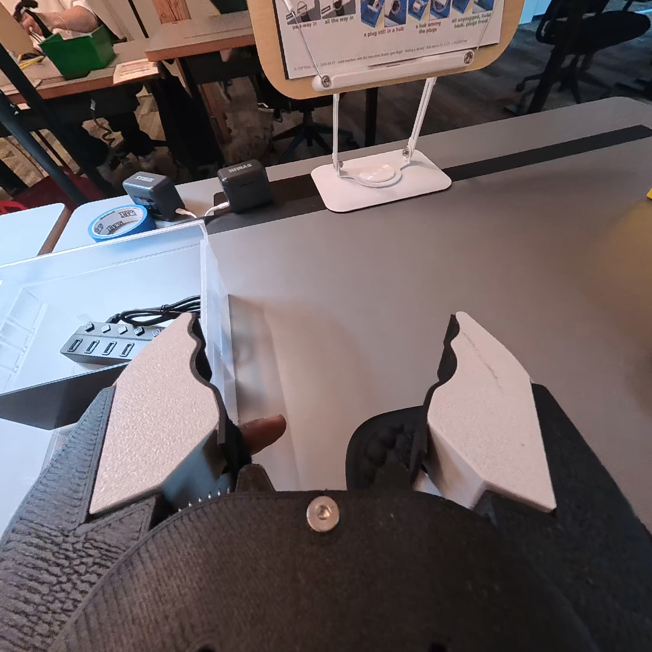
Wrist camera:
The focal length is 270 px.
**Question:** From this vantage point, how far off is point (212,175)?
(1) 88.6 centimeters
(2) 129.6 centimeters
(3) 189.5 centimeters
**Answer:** 3

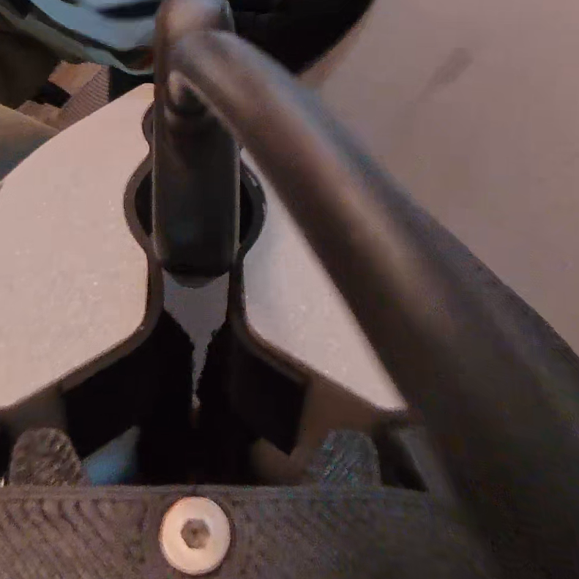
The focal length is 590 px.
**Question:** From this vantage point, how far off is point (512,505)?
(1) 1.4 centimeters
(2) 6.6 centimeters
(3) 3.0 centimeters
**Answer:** 2

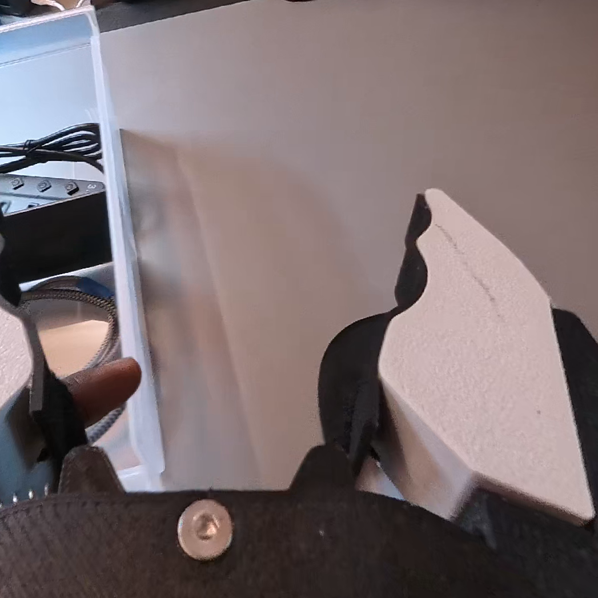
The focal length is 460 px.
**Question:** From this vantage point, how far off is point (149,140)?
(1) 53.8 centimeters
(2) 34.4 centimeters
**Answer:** 2

